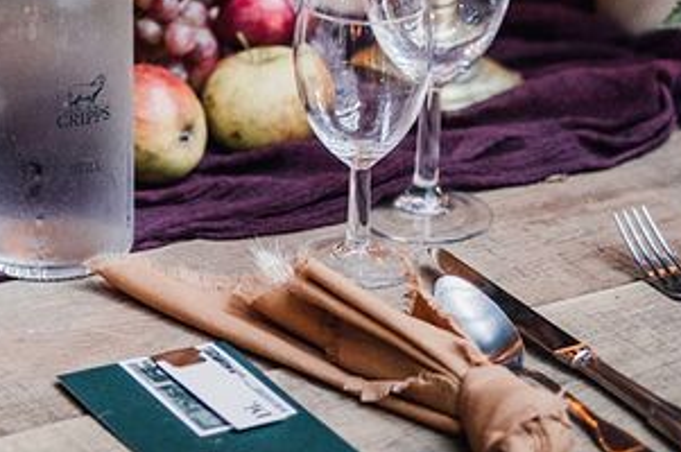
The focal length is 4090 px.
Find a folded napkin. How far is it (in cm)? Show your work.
Pixel: (360, 353)
Endpoints: (102, 258), (569, 439)
Size in the image = sqrt((569 - 102)^2 + (439 - 258)^2) = 501 px
Physical size: about 24.0 cm
Distance from the camera = focal length * physical size / size in the image = 4090 * 24.0 / 501 = 195.9 cm
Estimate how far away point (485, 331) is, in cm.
198.8
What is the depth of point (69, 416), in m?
1.939
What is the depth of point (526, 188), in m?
2.183
